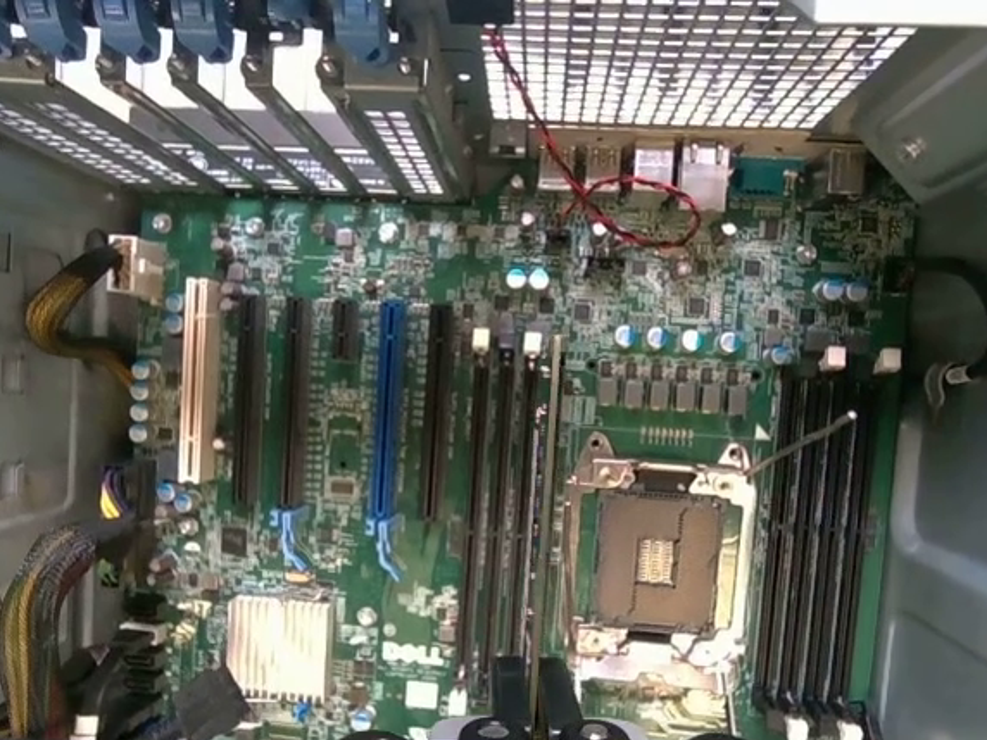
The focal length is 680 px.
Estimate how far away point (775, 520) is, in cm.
27.4
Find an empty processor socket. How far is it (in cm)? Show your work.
Pixel: (660, 563)
Edge pixels: (655, 629), (662, 495)
Apparent size = √((662 − 655)² + (629 − 495)²) = 134 px
Real size ≈ 5.7 cm
Depth = focal length × real size / apparent size = 680 × 5.7 / 134 = 28.9 cm
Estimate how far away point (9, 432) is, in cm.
24.0
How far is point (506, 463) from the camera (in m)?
0.28
